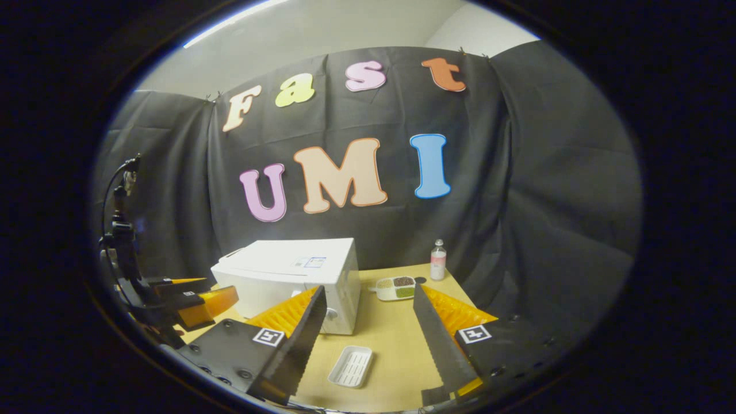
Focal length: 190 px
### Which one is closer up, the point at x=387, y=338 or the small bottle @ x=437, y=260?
the point at x=387, y=338

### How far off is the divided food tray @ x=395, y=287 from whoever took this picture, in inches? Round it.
I'd say 26 in.

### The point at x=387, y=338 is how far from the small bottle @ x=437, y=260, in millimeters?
About 378 mm.

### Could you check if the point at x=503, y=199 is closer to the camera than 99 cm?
Yes

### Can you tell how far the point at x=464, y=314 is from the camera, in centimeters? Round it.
I'd estimate 9 cm.

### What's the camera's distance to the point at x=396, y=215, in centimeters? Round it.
Roughly 78 cm.

